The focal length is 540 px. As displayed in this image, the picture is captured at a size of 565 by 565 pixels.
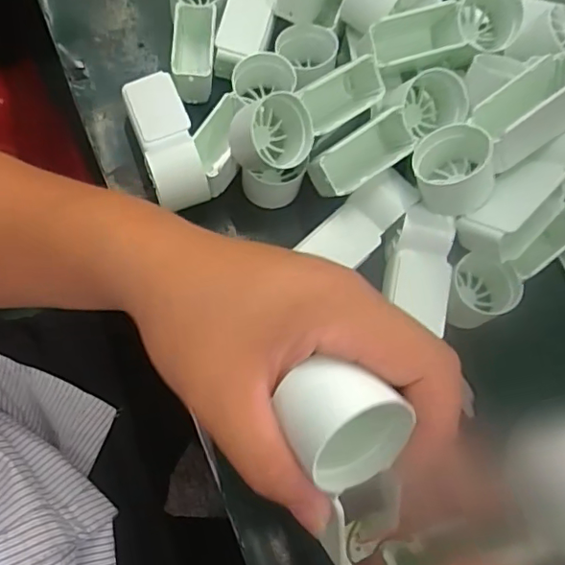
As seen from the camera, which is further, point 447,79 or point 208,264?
point 447,79

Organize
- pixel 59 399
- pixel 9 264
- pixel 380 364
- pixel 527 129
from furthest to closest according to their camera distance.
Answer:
pixel 59 399
pixel 527 129
pixel 9 264
pixel 380 364

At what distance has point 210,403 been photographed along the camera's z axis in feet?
0.60

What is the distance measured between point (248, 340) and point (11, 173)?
15.5 centimetres

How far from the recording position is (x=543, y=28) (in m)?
0.37

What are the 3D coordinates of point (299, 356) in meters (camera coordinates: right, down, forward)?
(0.005, 0.025, 0.184)

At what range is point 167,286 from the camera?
198 mm

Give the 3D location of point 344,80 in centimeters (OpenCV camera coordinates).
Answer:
(3.6, -12.4, 36.2)

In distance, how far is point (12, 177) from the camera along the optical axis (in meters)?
0.25

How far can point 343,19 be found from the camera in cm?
38.5

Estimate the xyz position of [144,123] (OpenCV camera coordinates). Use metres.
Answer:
(-0.096, -0.108, 0.377)

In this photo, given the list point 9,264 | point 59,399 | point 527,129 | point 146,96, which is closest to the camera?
point 9,264

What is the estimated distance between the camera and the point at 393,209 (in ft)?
1.10

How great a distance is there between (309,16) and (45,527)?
0.35 m

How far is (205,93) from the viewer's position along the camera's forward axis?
37.4 centimetres

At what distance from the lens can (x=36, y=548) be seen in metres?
0.26

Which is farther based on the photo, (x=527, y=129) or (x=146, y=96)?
(x=146, y=96)

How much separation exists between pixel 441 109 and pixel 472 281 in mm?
109

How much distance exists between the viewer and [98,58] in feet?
1.27

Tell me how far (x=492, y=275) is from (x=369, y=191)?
0.10m

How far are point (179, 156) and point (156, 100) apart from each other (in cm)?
6.5

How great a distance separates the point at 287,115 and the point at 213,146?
57 mm
